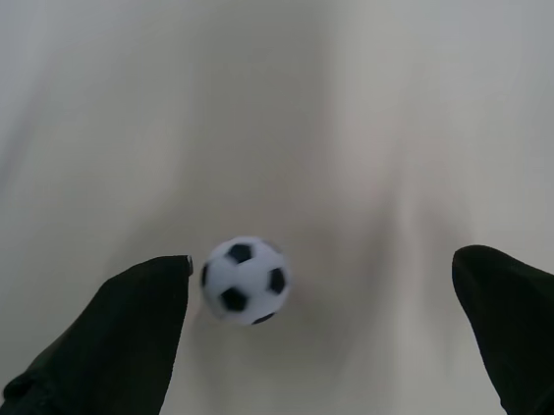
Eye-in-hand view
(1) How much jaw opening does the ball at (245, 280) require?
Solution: About 2.2 centimeters
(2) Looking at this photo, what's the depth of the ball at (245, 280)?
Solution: About 9.1 centimeters
